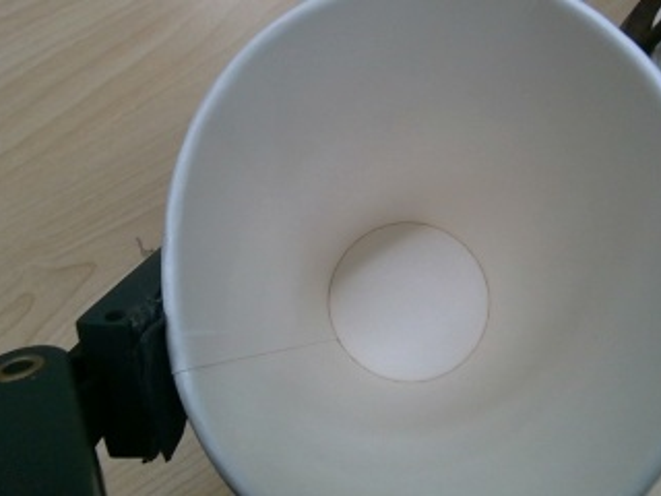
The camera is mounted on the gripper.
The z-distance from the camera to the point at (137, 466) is 16.4 centimetres.
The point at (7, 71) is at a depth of 20.8 centimetres.
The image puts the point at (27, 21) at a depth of 21.6 centimetres.
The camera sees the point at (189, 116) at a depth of 19.9 centimetres.
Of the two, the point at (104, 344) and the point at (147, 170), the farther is the point at (147, 170).
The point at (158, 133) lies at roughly 19.8 centimetres from the camera.
